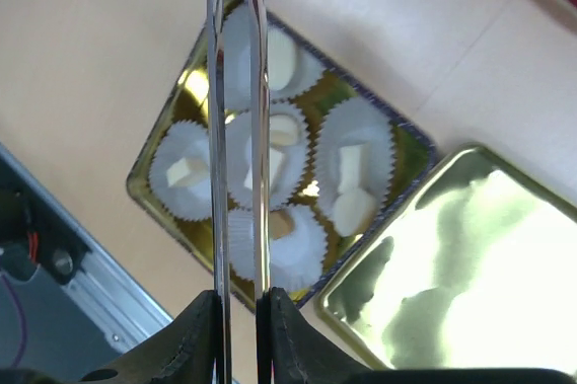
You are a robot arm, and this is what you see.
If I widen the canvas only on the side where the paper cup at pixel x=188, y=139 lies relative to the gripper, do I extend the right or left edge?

Left

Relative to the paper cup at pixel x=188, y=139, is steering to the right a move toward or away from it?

Away from

